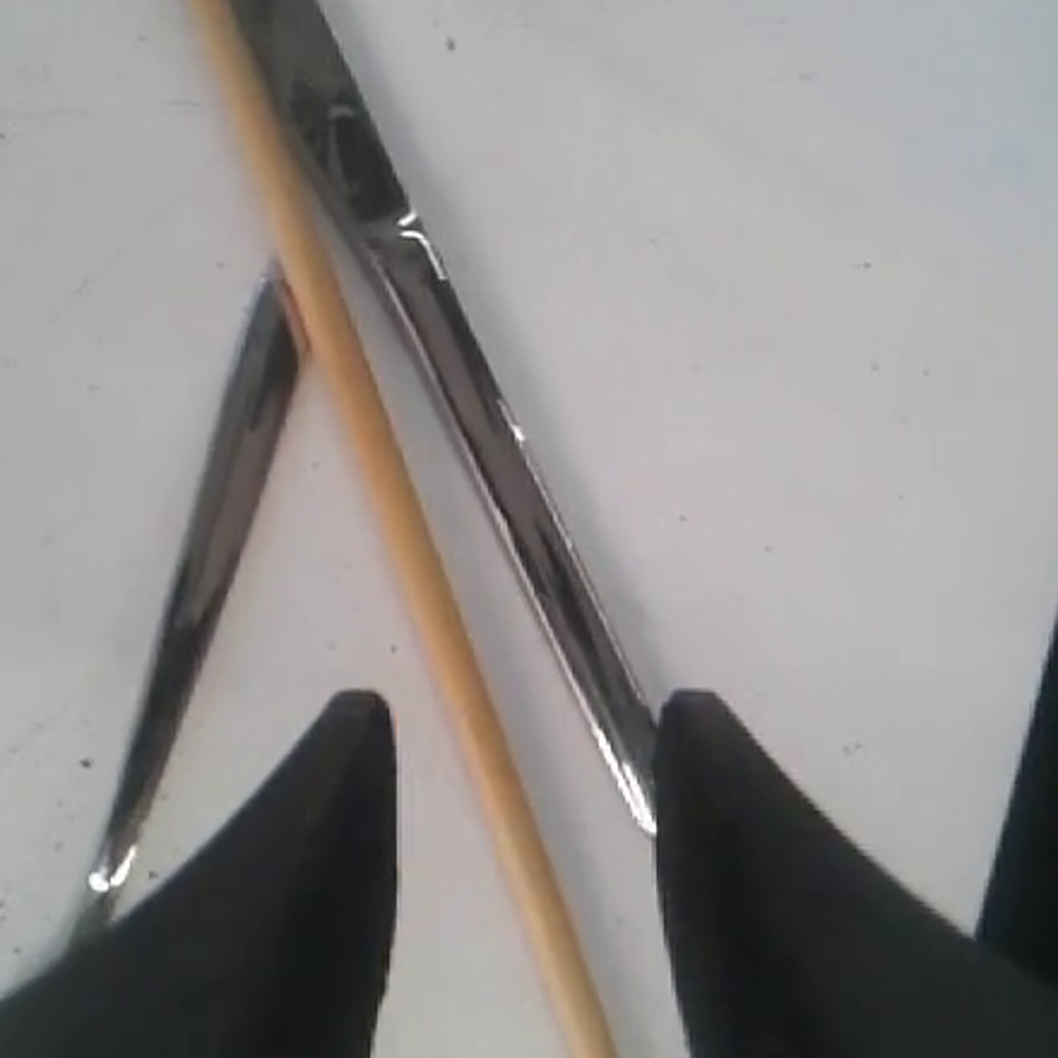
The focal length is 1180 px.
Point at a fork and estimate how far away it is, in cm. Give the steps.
Position in the image: (215, 539)
Endpoints: (106, 916), (288, 291)
Size in the image = √((288 - 106)² + (916 - 291)²) = 651 px
Physical size ≈ 9.3 cm
Depth = focal length × physical size / size in the image = 1180 × 9.3 / 651 = 16.9 cm
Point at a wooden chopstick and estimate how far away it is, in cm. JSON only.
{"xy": [376, 455], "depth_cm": 18.3}
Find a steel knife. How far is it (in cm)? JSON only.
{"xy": [465, 395], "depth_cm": 19.0}
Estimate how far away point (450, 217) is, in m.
0.191
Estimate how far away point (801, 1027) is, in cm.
6.8
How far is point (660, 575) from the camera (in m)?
0.203
